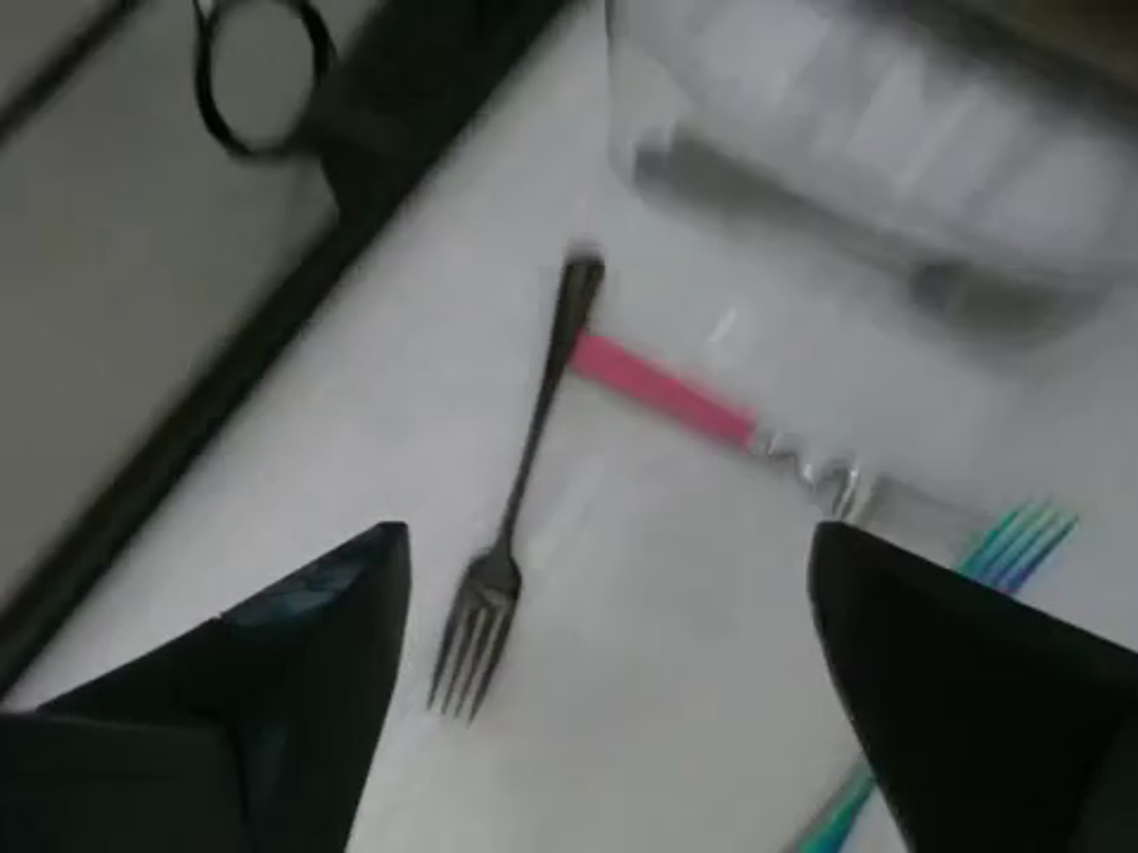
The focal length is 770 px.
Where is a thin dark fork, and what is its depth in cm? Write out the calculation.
Position in the image: (477, 626)
Opposite edges: (452, 712), (590, 251)
Apparent size = √((590 − 452)² + (712 − 251)²) = 481 px
Actual size ≈ 21.1 cm
Depth = focal length × actual size / apparent size = 770 × 21.1 / 481 = 33.8 cm
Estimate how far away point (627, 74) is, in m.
0.396
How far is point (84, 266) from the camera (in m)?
1.320
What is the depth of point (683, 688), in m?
0.314
